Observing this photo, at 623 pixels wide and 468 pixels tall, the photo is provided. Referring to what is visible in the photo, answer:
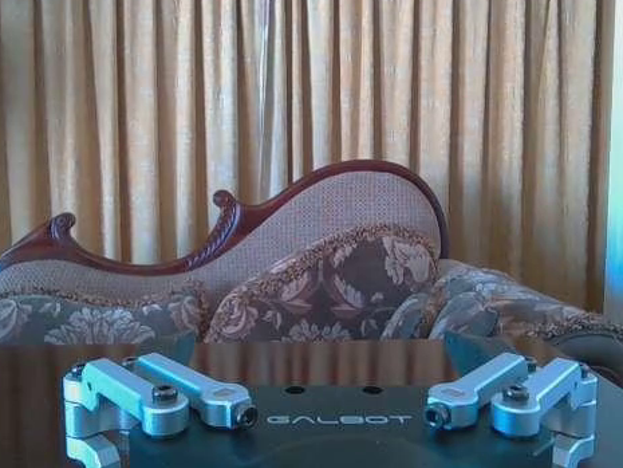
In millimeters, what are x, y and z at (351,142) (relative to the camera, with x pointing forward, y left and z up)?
(2458, -188, 429)

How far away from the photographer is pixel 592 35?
2.467 meters

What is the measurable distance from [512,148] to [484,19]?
0.618m

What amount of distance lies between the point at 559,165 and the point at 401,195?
1.129 m

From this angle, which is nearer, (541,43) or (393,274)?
(393,274)

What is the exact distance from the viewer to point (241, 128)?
2344 millimetres

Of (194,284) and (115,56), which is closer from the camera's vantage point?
(194,284)

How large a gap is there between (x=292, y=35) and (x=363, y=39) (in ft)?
1.080

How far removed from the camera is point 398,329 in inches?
52.24

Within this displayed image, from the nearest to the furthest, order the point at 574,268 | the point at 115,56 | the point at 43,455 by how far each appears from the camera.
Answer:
the point at 43,455 < the point at 115,56 < the point at 574,268

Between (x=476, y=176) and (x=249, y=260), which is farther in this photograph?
(x=476, y=176)

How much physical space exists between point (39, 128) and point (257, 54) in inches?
40.67

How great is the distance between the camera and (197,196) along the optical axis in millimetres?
2380

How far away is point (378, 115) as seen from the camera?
96.73 inches

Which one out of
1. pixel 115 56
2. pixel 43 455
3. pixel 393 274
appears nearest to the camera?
pixel 43 455

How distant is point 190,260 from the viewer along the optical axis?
6.136ft

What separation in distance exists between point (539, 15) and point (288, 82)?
1.237 metres

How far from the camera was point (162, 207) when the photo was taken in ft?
7.751

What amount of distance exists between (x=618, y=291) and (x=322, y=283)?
4.183 feet

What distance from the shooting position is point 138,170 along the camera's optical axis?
2.324 meters

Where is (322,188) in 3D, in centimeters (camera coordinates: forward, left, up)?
(187.7, -3.8, 16.4)

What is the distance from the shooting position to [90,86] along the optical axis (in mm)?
2279

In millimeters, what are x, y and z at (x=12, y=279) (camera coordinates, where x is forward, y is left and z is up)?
(1728, 1005, -153)
